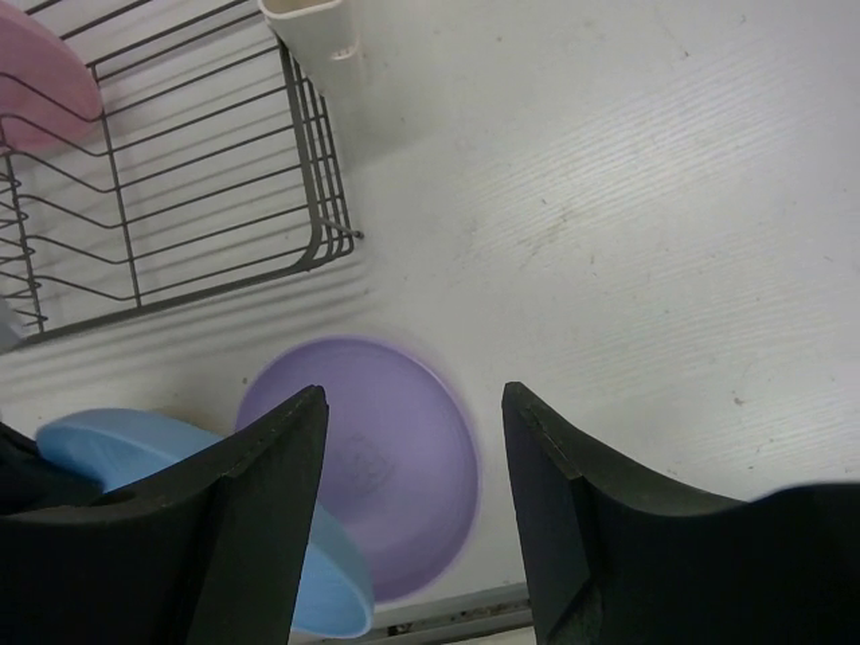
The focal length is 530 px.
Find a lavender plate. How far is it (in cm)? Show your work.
Position in the image: (398, 483)
Opposite edges: (293, 348), (459, 551)
Apparent span = sqrt((459 - 293)^2 + (551 - 348)^2) = 262 px
True span ≈ 18.9 cm
Distance = focal length * true span / apparent span = 530 * 18.9 / 262 = 38.2 cm
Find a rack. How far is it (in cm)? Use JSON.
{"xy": [202, 188], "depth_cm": 43.4}
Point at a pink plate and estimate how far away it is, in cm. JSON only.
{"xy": [34, 57], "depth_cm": 35.3}
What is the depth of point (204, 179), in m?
0.433
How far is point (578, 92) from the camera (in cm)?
35.4
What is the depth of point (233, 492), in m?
0.080
